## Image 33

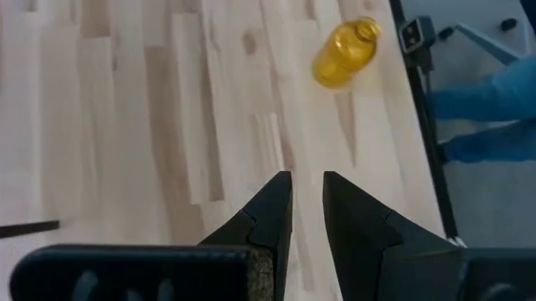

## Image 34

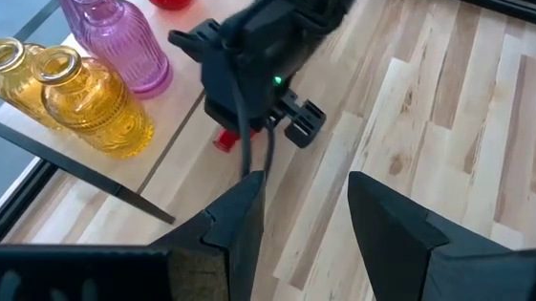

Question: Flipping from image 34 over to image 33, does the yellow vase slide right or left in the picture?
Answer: right

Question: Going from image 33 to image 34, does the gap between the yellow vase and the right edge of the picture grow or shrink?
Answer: grow

